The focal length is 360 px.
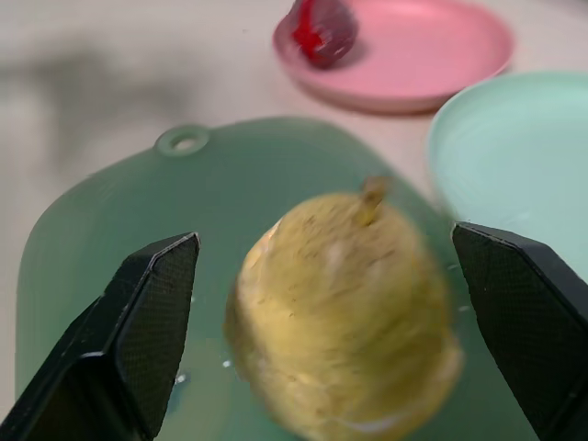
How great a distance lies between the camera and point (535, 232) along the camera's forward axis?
0.596 feet

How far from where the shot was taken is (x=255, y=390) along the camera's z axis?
0.109 metres

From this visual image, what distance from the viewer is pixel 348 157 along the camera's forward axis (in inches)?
9.07

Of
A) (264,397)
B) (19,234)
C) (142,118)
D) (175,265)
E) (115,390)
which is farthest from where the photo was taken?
(142,118)

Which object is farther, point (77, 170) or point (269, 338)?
point (77, 170)

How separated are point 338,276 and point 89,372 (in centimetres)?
5.3

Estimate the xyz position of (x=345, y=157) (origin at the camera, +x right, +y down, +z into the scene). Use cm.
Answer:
(3.6, -3.9, 23.0)

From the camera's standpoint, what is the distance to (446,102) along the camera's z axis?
238mm

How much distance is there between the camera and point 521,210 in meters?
0.192

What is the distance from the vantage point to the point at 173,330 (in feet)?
0.257

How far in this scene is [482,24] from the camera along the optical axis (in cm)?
30.7

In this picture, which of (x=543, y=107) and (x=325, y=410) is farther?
(x=543, y=107)

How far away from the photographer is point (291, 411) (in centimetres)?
9.8

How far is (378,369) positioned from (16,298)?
18.6 centimetres

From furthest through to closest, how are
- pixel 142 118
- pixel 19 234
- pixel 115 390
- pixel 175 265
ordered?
pixel 142 118 > pixel 19 234 > pixel 175 265 > pixel 115 390

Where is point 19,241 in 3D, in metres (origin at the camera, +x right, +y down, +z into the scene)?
(-0.155, 0.012, 0.207)

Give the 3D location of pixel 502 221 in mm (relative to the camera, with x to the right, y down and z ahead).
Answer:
(110, 1, 187)

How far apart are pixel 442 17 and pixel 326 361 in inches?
13.97

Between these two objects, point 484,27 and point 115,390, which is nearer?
point 115,390

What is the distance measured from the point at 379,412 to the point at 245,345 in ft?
0.129

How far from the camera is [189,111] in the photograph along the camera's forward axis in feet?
0.917

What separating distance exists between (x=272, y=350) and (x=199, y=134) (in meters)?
0.195
